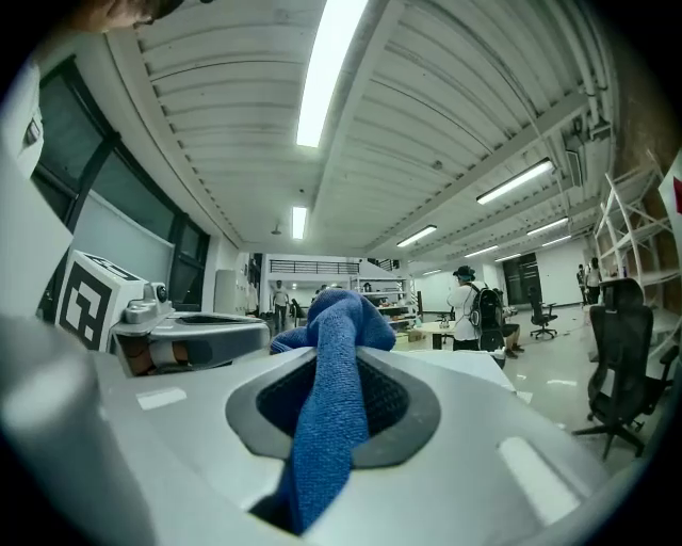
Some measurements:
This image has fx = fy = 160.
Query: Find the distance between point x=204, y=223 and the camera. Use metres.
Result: 2.324 metres
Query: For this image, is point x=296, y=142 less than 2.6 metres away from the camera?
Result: yep
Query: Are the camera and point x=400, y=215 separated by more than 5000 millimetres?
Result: nope
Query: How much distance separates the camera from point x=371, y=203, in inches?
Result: 101.7 inches
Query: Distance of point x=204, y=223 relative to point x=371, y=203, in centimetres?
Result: 301.5 centimetres
